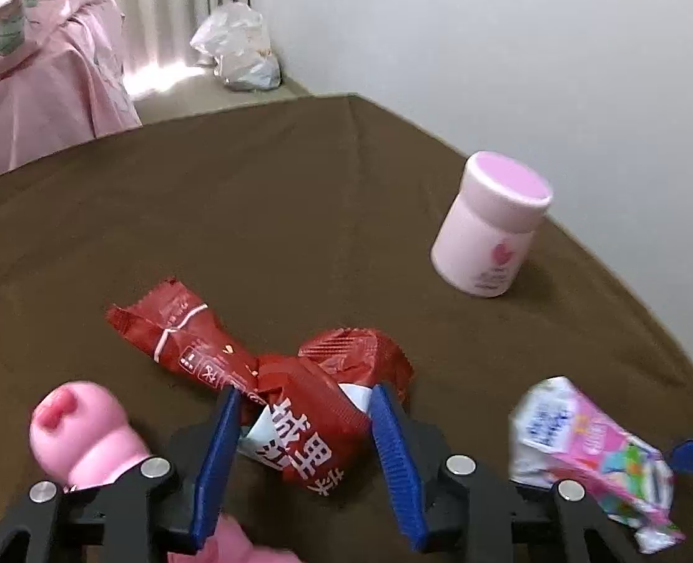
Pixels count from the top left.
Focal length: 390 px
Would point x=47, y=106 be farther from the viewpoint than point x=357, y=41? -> no
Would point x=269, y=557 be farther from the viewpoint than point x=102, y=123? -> no
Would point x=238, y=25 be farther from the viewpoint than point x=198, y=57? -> no
